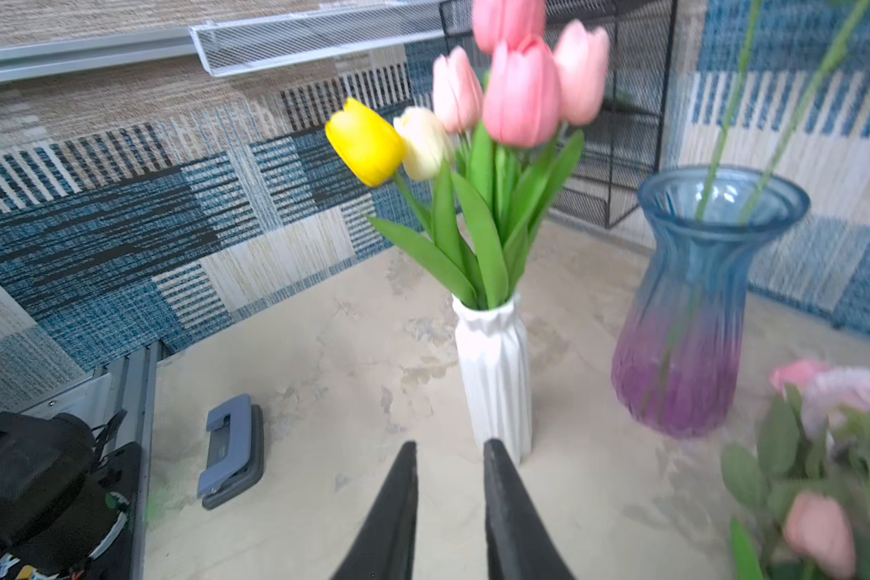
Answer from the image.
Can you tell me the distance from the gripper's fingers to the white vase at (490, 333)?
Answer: Roughly 16.5 centimetres.
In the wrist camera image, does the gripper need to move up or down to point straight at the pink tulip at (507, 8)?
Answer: Up.
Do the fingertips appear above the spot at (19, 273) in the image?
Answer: No.
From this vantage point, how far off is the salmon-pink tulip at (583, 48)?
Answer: Roughly 17.7 centimetres.
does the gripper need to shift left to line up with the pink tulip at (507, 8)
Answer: No.
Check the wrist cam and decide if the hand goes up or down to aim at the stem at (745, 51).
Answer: Up.
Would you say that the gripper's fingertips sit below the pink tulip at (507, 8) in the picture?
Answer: Yes.
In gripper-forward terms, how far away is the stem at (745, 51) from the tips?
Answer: Roughly 24.7 centimetres.
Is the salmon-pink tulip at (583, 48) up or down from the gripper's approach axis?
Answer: Up.
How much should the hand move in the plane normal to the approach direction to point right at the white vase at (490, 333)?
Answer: 2.7 centimetres right, then 6.8 centimetres down.
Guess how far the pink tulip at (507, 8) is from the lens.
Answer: Roughly 17.0 centimetres.
